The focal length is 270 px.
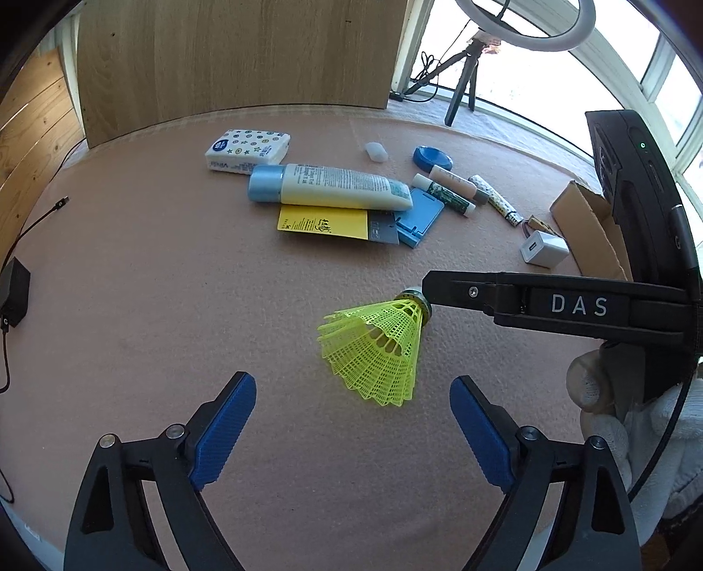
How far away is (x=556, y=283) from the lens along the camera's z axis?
7.4cm

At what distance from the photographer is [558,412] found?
0.171 meters

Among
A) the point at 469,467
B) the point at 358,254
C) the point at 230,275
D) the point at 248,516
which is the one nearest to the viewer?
the point at 248,516

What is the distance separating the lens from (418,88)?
16.08 inches

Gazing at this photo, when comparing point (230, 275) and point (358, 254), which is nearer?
point (230, 275)

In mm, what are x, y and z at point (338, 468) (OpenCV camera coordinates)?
(-9, 99, 137)

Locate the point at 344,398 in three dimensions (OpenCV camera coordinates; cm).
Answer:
(-0.6, 6.1, 15.9)

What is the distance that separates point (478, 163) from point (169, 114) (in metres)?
0.489

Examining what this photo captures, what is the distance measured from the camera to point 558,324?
0.246 ft

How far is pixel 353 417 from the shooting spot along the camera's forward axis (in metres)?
0.153

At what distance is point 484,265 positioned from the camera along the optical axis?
22.9 cm

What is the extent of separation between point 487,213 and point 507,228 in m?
0.028

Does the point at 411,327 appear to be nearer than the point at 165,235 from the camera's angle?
Yes

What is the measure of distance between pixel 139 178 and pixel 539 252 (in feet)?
1.484

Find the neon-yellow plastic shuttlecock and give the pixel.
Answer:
(378, 347)

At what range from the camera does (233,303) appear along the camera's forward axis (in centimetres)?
17.5

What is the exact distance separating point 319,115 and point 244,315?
313mm

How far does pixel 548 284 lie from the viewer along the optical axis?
0.076 m

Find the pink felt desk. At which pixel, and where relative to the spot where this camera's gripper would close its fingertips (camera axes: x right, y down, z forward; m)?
[176,286], offset (-0.133, -0.045, 0.042)
